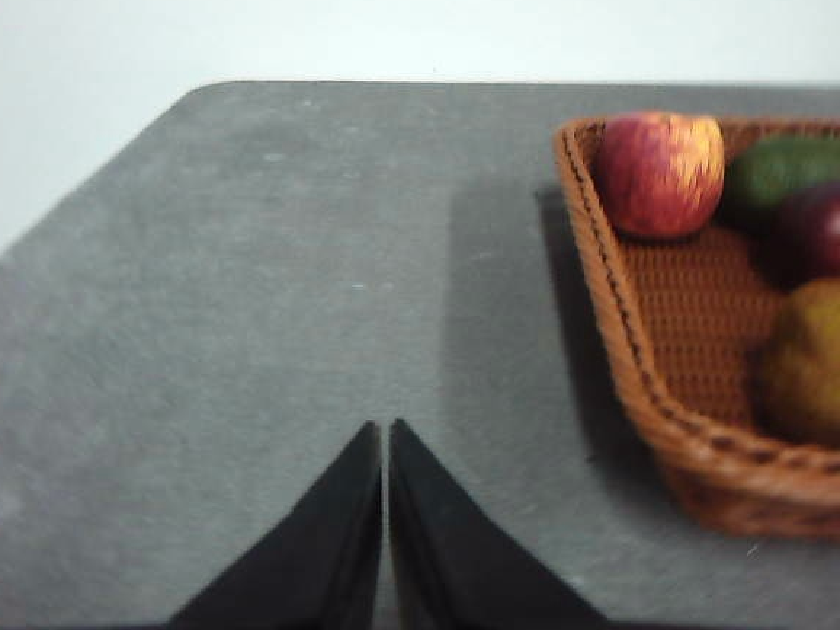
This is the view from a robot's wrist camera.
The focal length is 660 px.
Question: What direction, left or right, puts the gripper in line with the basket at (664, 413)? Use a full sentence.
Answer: The lateral correction needed for the basket at (664, 413) is to the right.

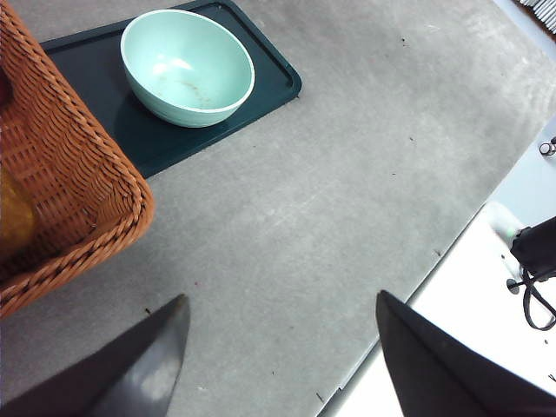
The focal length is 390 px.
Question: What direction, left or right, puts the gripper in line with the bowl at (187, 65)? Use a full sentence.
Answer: The lateral correction needed for the bowl at (187, 65) is to the left.

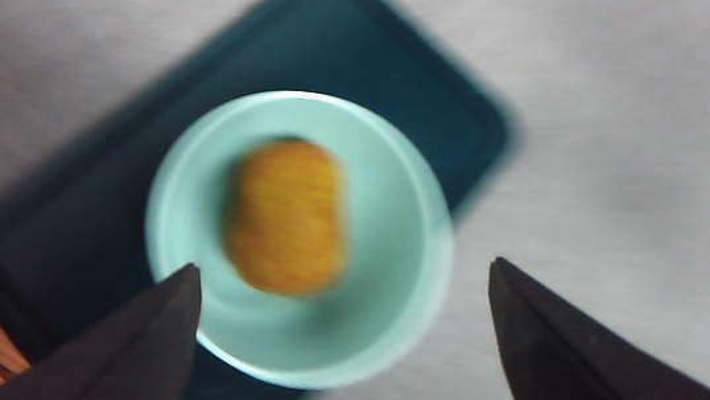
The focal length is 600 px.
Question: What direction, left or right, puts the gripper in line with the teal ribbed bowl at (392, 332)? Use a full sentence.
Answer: The lateral correction needed for the teal ribbed bowl at (392, 332) is to the right.

